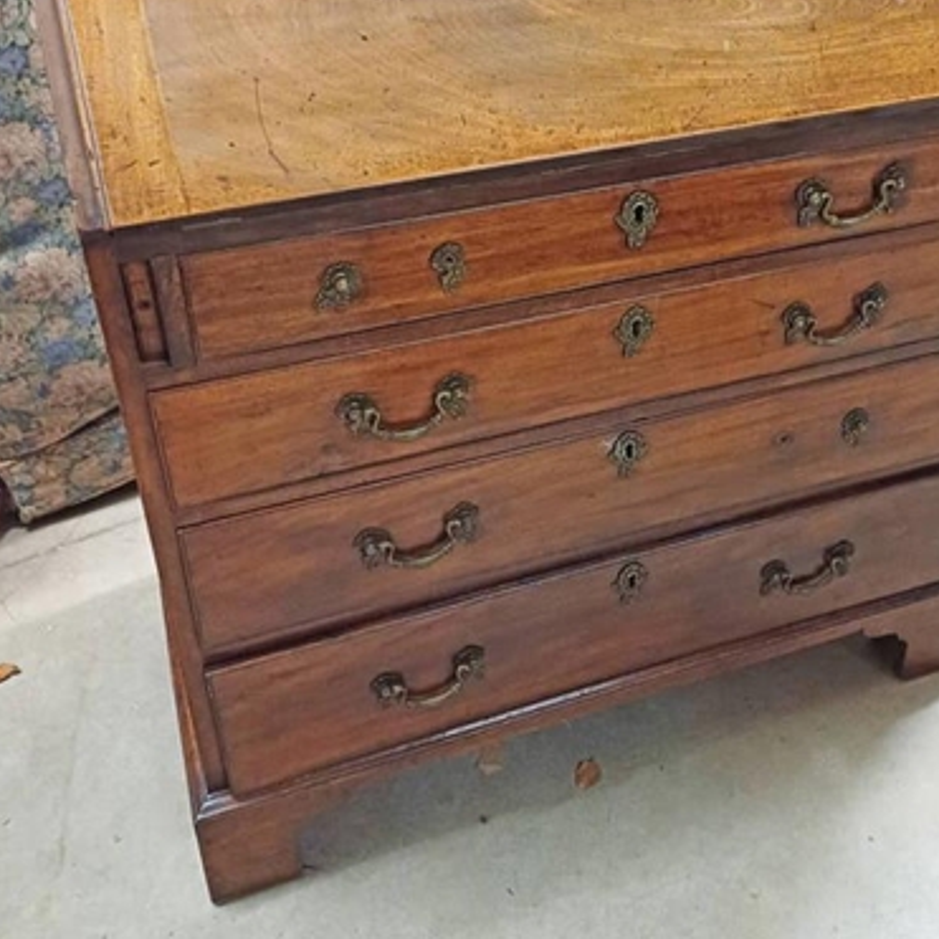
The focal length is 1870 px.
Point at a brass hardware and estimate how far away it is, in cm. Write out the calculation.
Pixel: (406, 434)
Edge pixels: (345, 423), (469, 398)
Apparent size = √((469 − 345)² + (423 − 398)²) = 126 px
True size ≈ 11.0 cm
Depth = focal length × true size / apparent size = 1870 × 11.0 / 126 = 163.3 cm
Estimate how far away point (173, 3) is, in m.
1.52
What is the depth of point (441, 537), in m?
1.74
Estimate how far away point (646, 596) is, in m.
1.89
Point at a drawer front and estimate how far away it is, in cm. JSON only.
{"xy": [570, 363], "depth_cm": 169.3}
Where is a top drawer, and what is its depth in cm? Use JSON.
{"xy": [578, 236], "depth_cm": 162.7}
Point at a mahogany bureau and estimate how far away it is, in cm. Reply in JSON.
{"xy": [537, 216], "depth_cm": 160.0}
